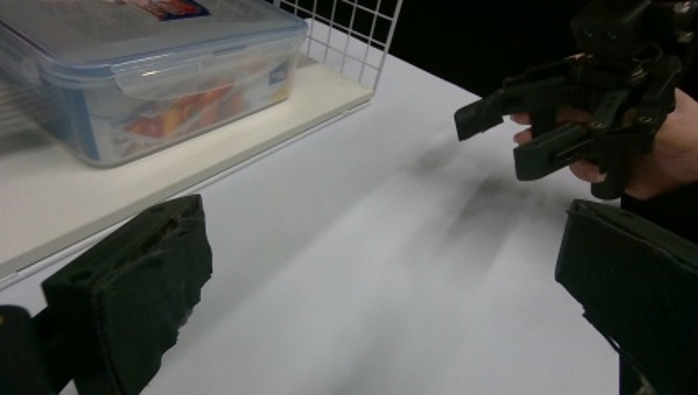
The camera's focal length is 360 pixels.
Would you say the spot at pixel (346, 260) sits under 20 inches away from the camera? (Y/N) Y
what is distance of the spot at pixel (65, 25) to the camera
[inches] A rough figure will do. 8
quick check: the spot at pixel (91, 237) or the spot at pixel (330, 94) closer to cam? spot at pixel (91, 237)
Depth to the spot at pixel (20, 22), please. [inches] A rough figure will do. 8
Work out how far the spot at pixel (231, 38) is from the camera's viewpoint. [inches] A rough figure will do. 10
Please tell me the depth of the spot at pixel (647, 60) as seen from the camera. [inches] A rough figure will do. 9
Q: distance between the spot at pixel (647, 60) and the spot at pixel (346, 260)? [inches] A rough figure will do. 9
